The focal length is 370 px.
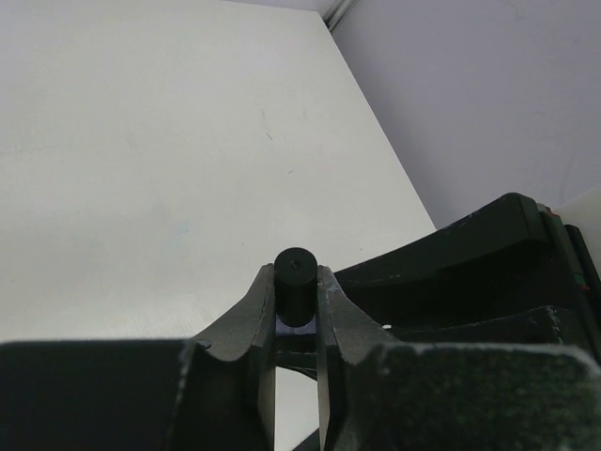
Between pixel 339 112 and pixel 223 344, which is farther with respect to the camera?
pixel 339 112

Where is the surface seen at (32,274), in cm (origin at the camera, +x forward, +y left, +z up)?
(37.3, 27.6, -4.4)

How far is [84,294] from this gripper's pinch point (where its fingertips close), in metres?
0.338

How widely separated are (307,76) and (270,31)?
110 millimetres

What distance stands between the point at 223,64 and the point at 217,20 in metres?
0.096

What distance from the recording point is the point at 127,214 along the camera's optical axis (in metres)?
0.444

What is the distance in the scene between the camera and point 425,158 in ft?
2.573

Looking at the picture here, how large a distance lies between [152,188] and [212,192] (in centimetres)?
8.0

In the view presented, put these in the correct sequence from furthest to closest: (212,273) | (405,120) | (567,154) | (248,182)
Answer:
1. (405,120)
2. (567,154)
3. (248,182)
4. (212,273)

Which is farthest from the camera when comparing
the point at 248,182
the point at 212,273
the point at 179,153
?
the point at 248,182

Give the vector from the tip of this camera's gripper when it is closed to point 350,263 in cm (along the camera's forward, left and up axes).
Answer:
(45.3, -8.0, -3.5)

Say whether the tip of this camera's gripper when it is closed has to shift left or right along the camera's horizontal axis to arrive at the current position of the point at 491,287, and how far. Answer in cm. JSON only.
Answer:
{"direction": "right", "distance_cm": 7.6}

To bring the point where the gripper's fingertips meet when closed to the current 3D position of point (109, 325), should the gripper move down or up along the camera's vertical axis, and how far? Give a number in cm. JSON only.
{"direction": "down", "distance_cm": 8.4}

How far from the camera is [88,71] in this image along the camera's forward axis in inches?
18.95

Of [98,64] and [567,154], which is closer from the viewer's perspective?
[98,64]

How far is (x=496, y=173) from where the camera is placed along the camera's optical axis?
690 millimetres

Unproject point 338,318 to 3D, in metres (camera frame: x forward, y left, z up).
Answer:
(0.092, -0.009, -0.022)

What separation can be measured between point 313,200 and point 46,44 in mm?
416

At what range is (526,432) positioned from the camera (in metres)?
0.029

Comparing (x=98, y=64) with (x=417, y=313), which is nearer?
(x=417, y=313)

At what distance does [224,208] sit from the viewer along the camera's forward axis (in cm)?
51.7

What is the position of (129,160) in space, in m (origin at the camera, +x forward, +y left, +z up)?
(0.469, 0.222, 0.091)

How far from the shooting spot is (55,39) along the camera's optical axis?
1.549 feet

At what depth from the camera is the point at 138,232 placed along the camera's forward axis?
1.454 ft

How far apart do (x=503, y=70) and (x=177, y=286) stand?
636 mm

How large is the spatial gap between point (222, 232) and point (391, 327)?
1.189ft

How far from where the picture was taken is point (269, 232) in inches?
21.32
